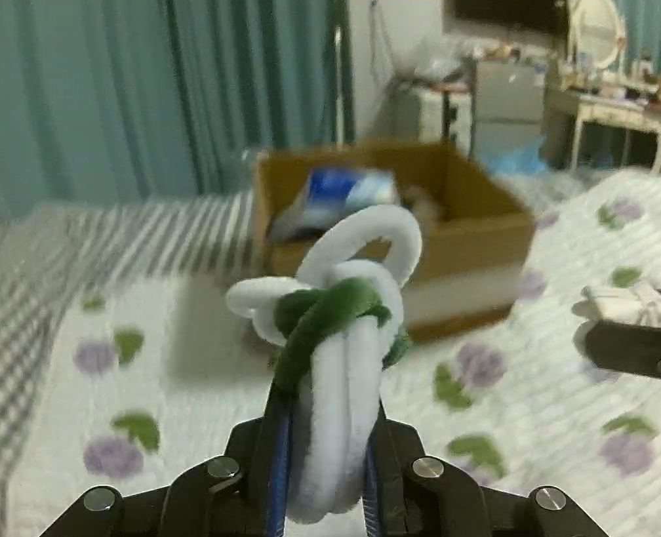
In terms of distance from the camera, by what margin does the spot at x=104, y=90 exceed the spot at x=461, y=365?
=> ~31.2 inches
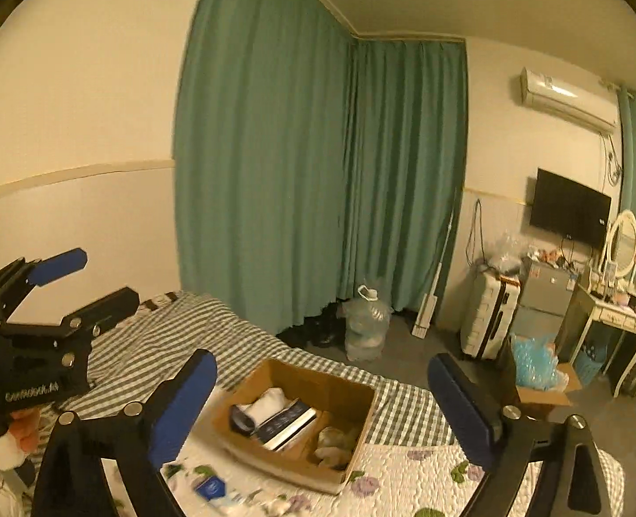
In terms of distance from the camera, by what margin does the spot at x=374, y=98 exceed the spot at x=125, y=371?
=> ~57.1 inches
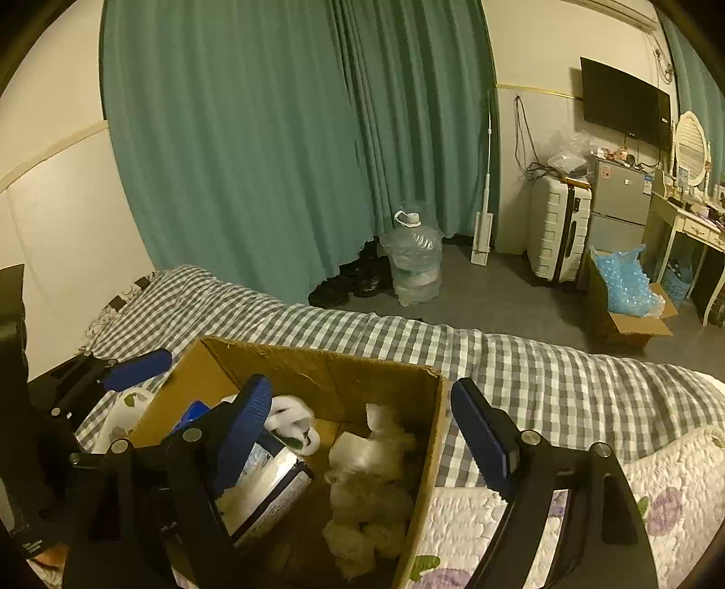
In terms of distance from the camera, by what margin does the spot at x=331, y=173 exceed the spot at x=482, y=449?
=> ~53.1 inches
